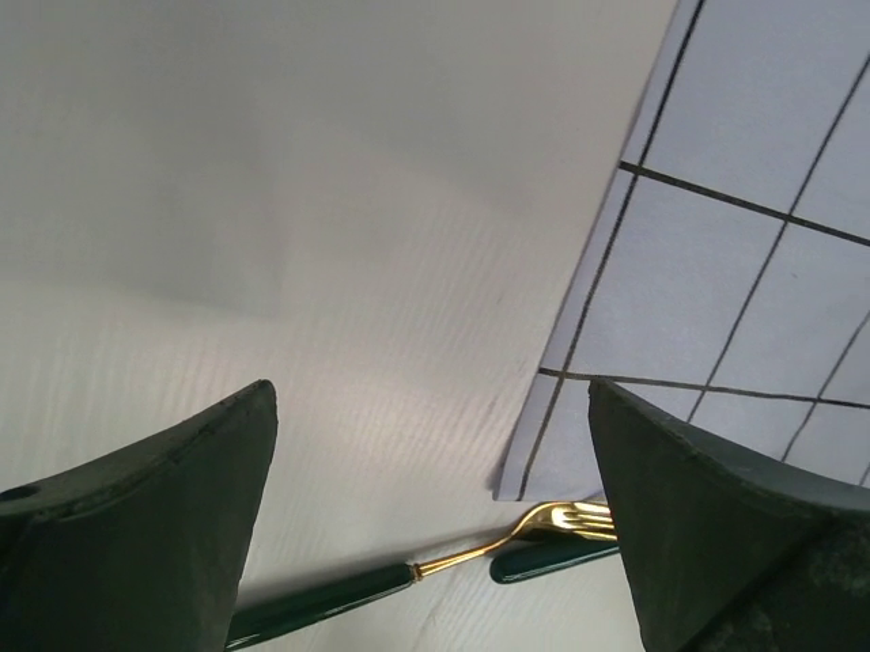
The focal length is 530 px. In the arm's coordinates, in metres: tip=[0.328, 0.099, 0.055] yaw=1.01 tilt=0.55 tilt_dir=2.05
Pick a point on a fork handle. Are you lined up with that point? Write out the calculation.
Fork handle: pixel (264, 621)
Going straight down, the gripper lands at: (396, 333)
Gap right in the picture ≈ -0.061 m
Gap up in the picture ≈ -0.116 m
Picture right, in the arm's axes = (cos(yaw), sin(yaw)) = (cos(1.01), sin(1.01)) = (0.532, 0.847)
Picture up, in the arm's axes = (-sin(yaw), cos(yaw)) = (-0.847, 0.532)
Move = gap right * picture right + gap up * picture up = -0.061 * (0.532, 0.847) + (-0.116) * (-0.847, 0.532) = (0.066, -0.113) m
Target = tip + move = (0.328, 0.099) + (0.066, -0.113) = (0.394, -0.014) m
Distance to move = sqrt(0.066^2 + (-0.113)^2) = 0.131 m
Lined up (within 0.02 m)? 0.131 >= 0.02, so no
